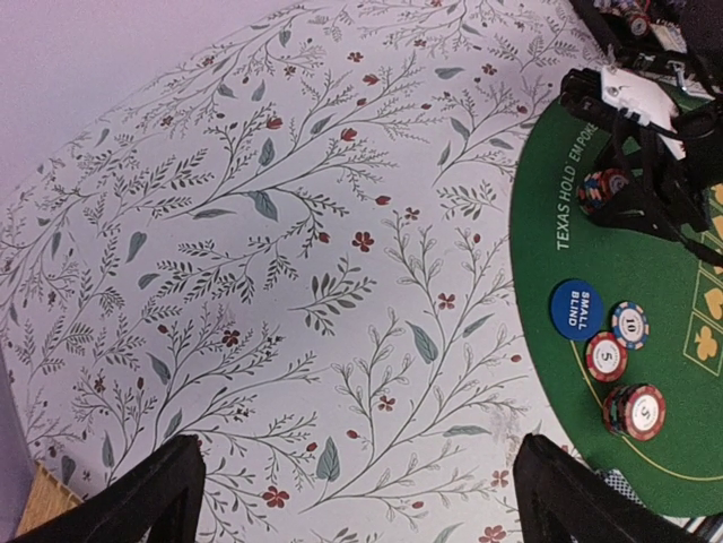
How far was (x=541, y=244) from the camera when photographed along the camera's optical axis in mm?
288

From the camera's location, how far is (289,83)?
1.182 ft

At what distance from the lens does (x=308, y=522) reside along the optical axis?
0.24 m

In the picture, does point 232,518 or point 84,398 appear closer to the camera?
point 232,518

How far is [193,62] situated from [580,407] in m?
0.52

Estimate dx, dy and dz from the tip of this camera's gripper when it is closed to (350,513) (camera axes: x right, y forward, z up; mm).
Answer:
(-6, 143, -124)

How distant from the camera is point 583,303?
26.7 cm

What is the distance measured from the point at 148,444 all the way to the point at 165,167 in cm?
25.4

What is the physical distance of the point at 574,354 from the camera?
259 millimetres

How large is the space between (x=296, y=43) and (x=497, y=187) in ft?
0.89

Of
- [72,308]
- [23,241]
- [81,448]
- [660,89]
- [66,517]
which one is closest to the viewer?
[66,517]

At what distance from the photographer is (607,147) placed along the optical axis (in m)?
0.28

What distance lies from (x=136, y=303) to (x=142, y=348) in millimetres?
41

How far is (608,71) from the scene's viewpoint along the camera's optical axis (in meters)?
0.20

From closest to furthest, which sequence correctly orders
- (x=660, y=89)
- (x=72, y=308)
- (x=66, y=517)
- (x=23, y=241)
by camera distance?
(x=66, y=517) < (x=660, y=89) < (x=72, y=308) < (x=23, y=241)

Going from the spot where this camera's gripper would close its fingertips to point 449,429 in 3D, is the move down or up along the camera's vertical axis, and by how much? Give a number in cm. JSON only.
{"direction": "down", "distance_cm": 6.4}

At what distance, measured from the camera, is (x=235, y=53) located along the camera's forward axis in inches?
15.07

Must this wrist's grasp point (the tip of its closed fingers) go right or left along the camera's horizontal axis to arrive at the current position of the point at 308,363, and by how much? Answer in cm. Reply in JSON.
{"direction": "left", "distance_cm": 3.6}

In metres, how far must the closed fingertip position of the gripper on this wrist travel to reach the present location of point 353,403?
0.17

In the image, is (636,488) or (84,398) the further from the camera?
(84,398)

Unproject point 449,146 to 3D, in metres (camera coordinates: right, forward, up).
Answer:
(0.080, 0.323, 0.106)

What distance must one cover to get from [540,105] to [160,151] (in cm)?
38.6

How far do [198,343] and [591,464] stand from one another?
322 millimetres

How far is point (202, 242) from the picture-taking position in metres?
0.31

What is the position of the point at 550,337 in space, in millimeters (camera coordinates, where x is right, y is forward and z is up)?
(146, 265, -54)

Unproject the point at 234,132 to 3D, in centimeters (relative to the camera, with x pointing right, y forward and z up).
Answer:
(-11.9, 34.4, 12.8)
